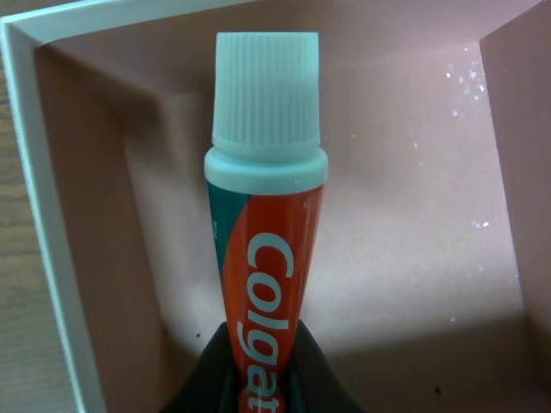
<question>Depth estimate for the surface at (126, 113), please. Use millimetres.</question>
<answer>178mm</answer>
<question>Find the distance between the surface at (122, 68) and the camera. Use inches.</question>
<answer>5.3in</answer>
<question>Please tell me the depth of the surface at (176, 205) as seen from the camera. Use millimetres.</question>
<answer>184mm</answer>
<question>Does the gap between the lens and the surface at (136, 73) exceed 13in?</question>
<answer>nope</answer>
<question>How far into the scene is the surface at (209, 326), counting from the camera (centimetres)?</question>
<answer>18.7cm</answer>
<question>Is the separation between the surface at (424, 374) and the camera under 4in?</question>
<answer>nope</answer>
